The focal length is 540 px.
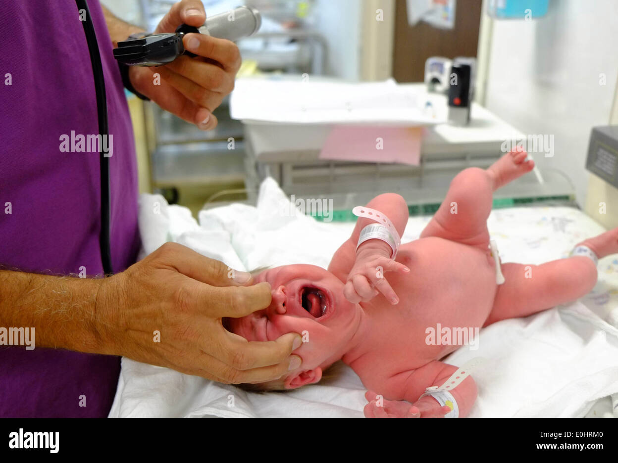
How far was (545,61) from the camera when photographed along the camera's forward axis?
1378mm

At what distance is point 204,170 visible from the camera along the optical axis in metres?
2.53

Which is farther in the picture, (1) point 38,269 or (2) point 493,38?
(2) point 493,38

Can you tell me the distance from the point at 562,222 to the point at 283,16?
8.47ft

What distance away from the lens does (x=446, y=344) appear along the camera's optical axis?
0.82 metres

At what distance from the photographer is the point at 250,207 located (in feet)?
3.98

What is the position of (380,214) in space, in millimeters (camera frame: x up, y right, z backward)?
(24, 100, -754)

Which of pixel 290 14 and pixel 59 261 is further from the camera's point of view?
pixel 290 14

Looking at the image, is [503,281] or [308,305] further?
[503,281]

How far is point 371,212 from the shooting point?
0.76 meters

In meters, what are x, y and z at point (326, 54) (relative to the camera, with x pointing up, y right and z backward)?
(1.02, 0.10, -3.11)

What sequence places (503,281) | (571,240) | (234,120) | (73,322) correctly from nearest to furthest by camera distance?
(73,322) < (503,281) < (571,240) < (234,120)

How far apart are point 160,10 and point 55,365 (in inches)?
89.9

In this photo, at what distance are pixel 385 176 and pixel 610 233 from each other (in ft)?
1.71

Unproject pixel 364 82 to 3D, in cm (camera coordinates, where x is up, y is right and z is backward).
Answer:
(61, 23, -219)

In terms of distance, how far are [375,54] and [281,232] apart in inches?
62.0

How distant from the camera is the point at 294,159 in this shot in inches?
52.7

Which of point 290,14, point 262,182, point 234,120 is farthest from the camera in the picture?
point 290,14

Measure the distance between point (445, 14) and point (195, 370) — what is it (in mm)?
1884

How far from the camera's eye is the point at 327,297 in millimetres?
770

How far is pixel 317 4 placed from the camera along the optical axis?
3.27m

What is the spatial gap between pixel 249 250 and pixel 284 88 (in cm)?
71

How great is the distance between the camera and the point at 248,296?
1.96 feet
